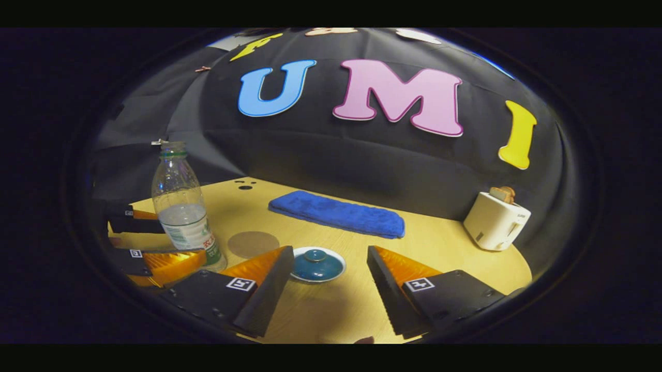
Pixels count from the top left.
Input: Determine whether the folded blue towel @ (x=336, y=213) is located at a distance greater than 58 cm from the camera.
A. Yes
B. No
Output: B
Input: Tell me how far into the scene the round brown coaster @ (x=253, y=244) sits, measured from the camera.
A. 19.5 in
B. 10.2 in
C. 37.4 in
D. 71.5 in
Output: B
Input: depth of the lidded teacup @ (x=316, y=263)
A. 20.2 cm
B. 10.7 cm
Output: A
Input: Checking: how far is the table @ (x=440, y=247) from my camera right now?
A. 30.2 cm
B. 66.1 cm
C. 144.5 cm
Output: A
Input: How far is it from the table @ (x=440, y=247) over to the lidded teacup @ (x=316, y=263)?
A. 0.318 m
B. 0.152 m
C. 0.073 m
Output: A
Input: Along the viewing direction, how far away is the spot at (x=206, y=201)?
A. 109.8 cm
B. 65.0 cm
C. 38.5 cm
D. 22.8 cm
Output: C
